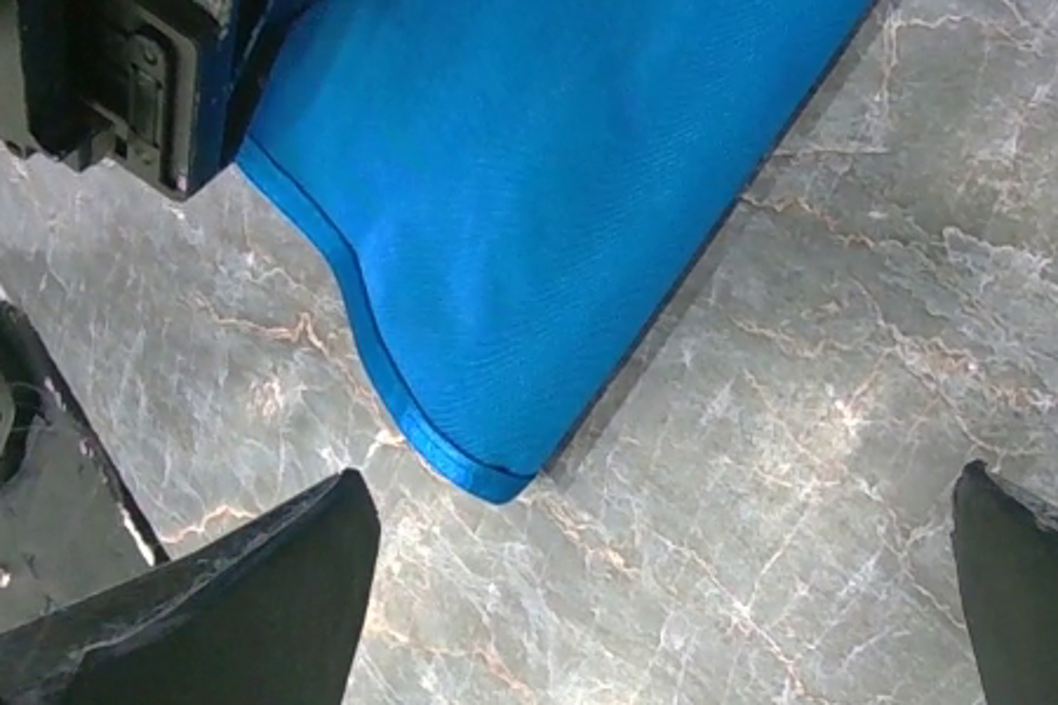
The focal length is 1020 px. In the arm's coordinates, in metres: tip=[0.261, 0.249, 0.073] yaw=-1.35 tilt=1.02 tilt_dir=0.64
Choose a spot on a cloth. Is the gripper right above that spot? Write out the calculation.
Cloth: at (548, 71)
Where the gripper would land: (845, 465)
Gap right in the picture ≈ -0.074 m
Gap up in the picture ≈ 0.090 m
Picture right, in the arm's axes = (cos(yaw), sin(yaw)) = (cos(-1.35), sin(-1.35)) = (0.219, -0.976)
Picture up, in the arm's axes = (-sin(yaw), cos(yaw)) = (0.976, 0.219)
Move = gap right * picture right + gap up * picture up = -0.074 * (0.219, -0.976) + 0.090 * (0.976, 0.219) = (0.072, 0.092) m
New position = tip + move = (0.261, 0.249) + (0.072, 0.092) = (0.333, 0.341) m
Distance to move = sqrt(0.072^2 + 0.092^2) = 0.117 m
Lined up (within 0.02 m)? 0.117 >= 0.02, so no
